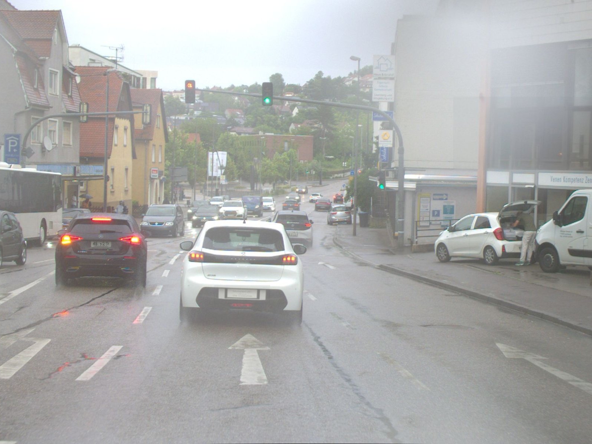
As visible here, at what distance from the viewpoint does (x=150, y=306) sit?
19900 mm

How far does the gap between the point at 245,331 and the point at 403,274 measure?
17.0m

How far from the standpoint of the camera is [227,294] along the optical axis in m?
16.4

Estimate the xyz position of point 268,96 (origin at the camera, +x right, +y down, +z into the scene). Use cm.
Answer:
(-118, -526, 5360)

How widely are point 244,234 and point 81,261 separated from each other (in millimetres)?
8276

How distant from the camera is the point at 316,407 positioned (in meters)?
10.2

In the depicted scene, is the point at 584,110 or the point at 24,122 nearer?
the point at 584,110

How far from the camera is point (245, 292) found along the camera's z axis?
643 inches

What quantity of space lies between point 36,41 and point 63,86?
11.1ft

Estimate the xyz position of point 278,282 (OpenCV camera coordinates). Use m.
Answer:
(-0.23, 0.77, 16.47)

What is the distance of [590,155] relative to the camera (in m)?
36.3

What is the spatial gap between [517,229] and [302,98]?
63.3 feet

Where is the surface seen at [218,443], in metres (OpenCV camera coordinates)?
(-0.51, 1.47, 8.46)

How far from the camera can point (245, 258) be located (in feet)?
53.9

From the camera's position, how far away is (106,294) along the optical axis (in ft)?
73.4

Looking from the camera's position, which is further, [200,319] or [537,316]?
[537,316]

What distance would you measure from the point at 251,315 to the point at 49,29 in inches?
2267

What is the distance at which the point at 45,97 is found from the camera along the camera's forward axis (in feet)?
221

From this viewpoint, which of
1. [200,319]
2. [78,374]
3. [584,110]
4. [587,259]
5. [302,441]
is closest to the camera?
[302,441]

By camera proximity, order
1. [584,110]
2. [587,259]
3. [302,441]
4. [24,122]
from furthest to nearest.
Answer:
1. [24,122]
2. [584,110]
3. [587,259]
4. [302,441]

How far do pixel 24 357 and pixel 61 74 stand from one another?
60.3 meters

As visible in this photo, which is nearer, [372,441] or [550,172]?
[372,441]

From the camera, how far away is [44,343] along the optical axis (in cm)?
1433
